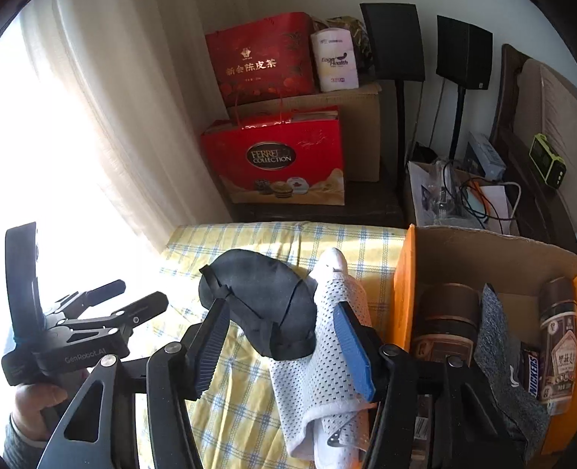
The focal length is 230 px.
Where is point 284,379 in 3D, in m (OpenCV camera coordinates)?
(-0.002, 0.135, 0.185)

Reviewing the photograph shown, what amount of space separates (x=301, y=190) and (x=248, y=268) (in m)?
0.350

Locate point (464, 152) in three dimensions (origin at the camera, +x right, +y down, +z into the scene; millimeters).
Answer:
(742, -351, 721)

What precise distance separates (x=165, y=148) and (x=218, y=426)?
0.417 m

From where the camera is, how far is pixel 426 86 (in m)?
0.578

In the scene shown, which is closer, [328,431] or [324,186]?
[328,431]

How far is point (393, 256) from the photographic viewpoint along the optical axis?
0.261 meters

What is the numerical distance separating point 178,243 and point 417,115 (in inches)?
33.96

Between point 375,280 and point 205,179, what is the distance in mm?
378

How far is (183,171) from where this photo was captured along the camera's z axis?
0.395m

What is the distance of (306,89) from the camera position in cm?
44.4

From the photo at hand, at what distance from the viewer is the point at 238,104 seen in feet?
1.610

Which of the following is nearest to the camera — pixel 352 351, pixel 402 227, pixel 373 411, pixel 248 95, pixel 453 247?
pixel 352 351

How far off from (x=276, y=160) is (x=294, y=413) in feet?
1.569

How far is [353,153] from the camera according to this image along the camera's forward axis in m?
0.550

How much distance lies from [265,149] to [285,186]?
4.44 inches

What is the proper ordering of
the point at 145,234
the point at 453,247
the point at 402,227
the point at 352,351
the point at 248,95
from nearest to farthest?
1. the point at 352,351
2. the point at 453,247
3. the point at 145,234
4. the point at 248,95
5. the point at 402,227

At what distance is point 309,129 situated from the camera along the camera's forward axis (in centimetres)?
43.1

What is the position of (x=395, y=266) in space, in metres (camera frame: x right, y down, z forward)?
(0.127, 0.037, 0.253)

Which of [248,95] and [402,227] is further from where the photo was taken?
[402,227]

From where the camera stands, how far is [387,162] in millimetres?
785

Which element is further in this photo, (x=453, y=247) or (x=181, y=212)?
(x=181, y=212)

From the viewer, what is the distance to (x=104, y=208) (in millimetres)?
272
